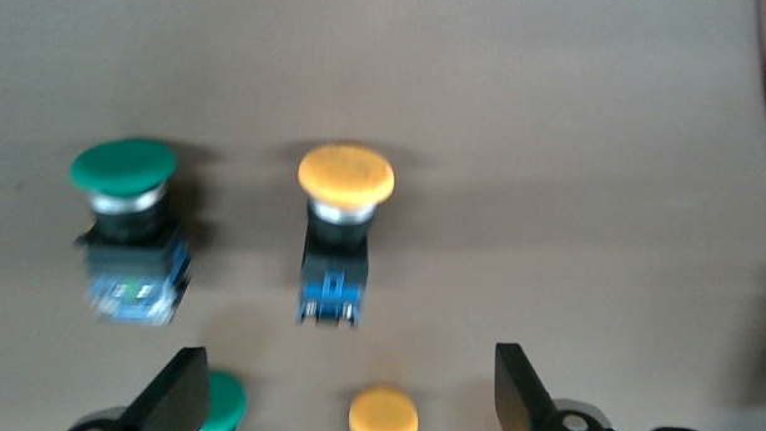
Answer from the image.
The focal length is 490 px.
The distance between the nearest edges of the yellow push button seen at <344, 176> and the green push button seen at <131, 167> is 0.053 m.
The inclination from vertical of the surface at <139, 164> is 14 degrees.
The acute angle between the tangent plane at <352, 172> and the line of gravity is 16 degrees.
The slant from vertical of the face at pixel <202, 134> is 90 degrees.
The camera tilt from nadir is 30 degrees.
